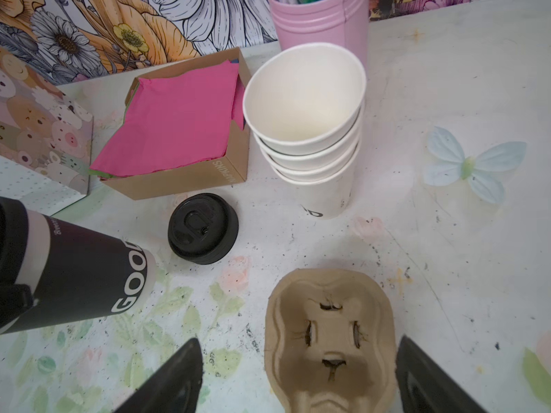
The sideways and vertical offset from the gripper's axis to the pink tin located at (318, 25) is 1.6 centimetres to the right and 14.1 centimetres up.
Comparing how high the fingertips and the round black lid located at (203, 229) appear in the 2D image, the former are lower.
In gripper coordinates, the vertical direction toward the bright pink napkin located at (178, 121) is up.
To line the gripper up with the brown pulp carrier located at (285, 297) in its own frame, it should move 1.4 centimetres to the left and 7.1 centimetres down.
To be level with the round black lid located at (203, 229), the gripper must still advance 19.5 centimetres.
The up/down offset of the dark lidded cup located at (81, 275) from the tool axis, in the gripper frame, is 2.7 centimetres down.
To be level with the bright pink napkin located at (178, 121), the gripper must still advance 33.2 centimetres.
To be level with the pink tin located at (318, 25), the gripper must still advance 21.0 centimetres.
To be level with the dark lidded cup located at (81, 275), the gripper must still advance 7.3 centimetres.
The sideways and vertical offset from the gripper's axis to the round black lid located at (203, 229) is 12.6 centimetres to the left and 6.0 centimetres down.
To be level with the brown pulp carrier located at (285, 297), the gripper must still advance 9.7 centimetres.
